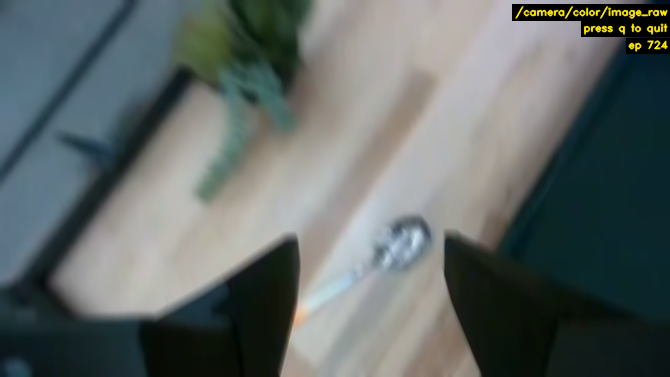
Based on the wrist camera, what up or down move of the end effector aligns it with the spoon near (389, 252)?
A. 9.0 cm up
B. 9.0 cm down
B
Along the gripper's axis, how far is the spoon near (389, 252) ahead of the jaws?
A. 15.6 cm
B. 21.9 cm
A
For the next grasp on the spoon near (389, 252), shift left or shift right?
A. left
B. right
B
